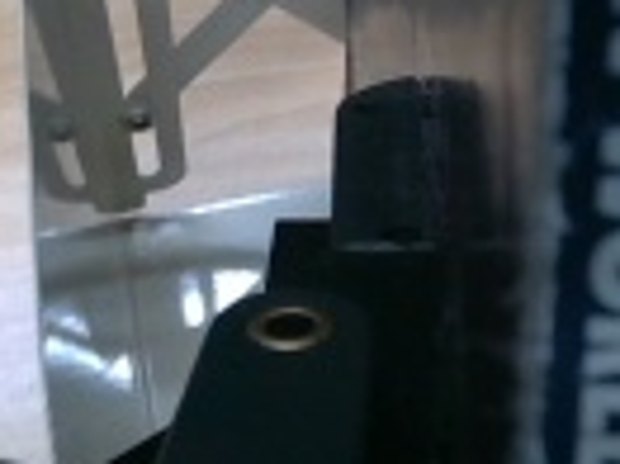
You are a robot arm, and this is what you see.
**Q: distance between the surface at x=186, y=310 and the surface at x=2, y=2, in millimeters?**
About 136 mm.

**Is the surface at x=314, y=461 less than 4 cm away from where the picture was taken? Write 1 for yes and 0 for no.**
0

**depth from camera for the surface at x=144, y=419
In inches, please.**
About 12.0 in.

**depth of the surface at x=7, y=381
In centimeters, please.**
About 31.0 cm.

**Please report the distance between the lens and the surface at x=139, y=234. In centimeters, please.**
About 32.8 cm.

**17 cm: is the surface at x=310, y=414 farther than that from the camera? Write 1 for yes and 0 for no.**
0

